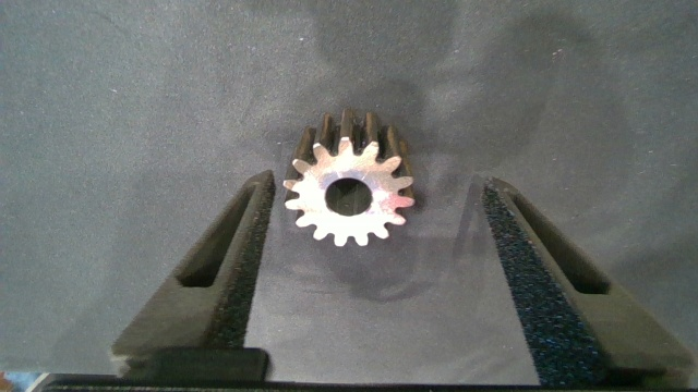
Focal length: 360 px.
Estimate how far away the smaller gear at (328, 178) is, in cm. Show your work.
Physical size ~ 3.8 cm
Edge pixels: (284, 181), (410, 174)
Size in pixels = sqrt((410 - 284)**2 + (181 - 174)**2) = 126 px
Distance from the camera = focal length * physical size / size in pixels = 360 * 3.8 / 126 = 10.9 cm
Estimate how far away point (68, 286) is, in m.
0.177
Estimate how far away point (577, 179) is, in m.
0.135
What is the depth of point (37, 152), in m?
0.133
